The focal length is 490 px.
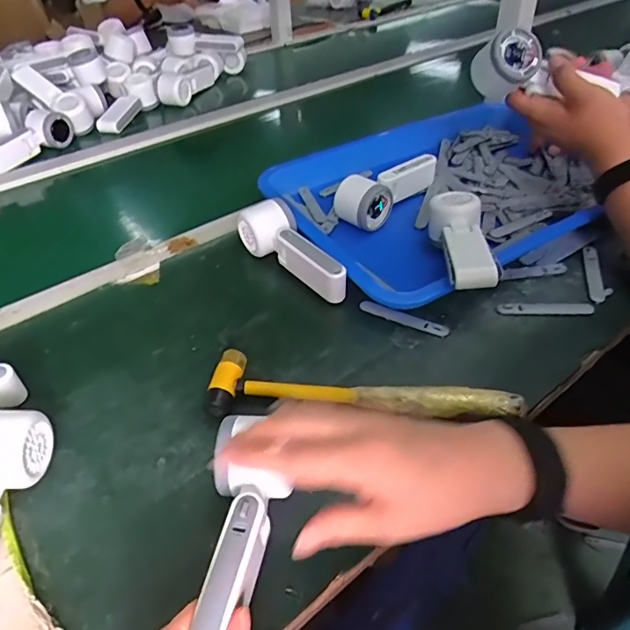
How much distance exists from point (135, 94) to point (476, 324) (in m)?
0.83

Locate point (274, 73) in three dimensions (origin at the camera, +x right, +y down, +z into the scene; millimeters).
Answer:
(-115, -681, 1391)

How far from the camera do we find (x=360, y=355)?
1.593 ft

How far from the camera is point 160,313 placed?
0.54 meters

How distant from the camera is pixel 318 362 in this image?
1.581 feet

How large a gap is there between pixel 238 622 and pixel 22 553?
0.18 metres

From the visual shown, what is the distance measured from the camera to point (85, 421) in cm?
43.8

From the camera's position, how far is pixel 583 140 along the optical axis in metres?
0.59

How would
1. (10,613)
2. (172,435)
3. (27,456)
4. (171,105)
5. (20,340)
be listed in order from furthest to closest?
(171,105), (20,340), (172,435), (27,456), (10,613)

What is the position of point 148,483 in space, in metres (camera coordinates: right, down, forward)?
(-0.132, 0.133, 0.390)

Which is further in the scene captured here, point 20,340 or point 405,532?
point 20,340

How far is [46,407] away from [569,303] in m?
0.53

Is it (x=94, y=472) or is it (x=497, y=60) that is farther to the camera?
(x=497, y=60)

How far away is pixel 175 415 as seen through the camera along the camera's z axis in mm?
439

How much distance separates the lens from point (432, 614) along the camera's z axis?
925 mm

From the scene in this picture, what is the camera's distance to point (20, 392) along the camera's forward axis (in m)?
0.45

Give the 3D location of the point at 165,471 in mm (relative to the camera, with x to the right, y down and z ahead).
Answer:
(-120, 126, 398)

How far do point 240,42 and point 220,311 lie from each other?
0.80m

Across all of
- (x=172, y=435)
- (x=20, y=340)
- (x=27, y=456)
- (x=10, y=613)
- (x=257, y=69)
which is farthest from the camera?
(x=257, y=69)

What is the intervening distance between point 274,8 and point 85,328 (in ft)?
3.69

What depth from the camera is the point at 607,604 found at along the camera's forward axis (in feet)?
2.83

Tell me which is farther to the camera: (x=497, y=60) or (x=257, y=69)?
(x=257, y=69)

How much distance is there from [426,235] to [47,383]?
0.45 meters
